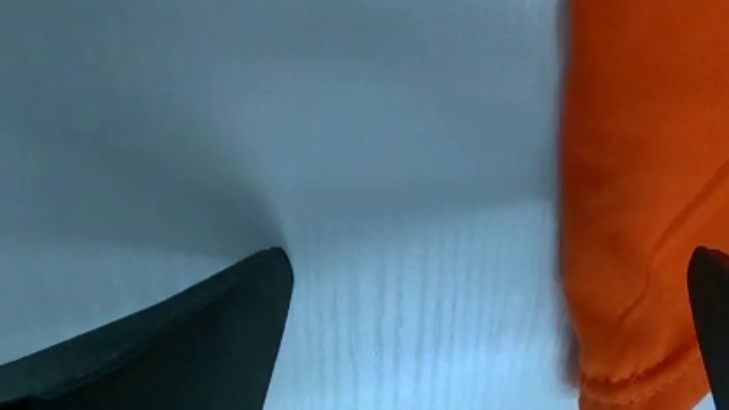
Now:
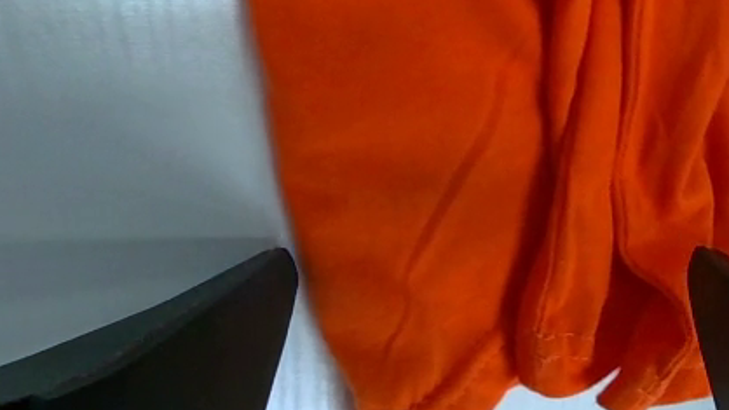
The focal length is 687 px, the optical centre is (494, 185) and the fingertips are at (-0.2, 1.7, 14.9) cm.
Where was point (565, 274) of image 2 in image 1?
out of view
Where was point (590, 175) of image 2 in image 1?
out of view
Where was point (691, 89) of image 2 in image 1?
out of view
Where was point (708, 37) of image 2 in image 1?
out of view
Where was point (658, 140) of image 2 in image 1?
out of view
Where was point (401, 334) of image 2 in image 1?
[637, 307]
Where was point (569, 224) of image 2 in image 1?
out of view
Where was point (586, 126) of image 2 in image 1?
out of view
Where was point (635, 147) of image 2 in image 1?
out of view
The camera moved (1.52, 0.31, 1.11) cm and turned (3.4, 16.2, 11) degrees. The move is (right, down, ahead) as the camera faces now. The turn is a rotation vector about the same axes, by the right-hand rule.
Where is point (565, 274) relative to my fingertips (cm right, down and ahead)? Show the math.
In image 1: out of view, so can't triangulate
Depth by eye: about 18.6 cm
Right of the camera = (x - centre x) * depth / focal length = (565 - 494) * 18.6 / 687 = 1.9 cm
Down from the camera = (y - centre y) * depth / focal length = (274 - 185) * 18.6 / 687 = 2.4 cm
Offset = (right, down, depth) - fingertips = (1.9, 2.4, 18.6) - (-0.2, 1.7, 14.9) = (2.1, 0.7, 3.7) cm
If I closed now, would that point be between the fingertips? no
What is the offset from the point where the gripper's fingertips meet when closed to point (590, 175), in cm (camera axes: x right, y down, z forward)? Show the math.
In image 1: out of view, so can't triangulate
Depth by eye: about 18.1 cm
Right of the camera = (x - centre x) * depth / focal length = (590 - 494) * 18.1 / 687 = 2.5 cm
Down from the camera = (y - centre y) * depth / focal length = (175 - 185) * 18.1 / 687 = -0.3 cm
Offset = (right, down, depth) - fingertips = (2.5, -0.3, 18.1) - (-0.2, 1.7, 14.9) = (2.7, -2.0, 3.2) cm
If I closed now, would that point be between the fingertips? no
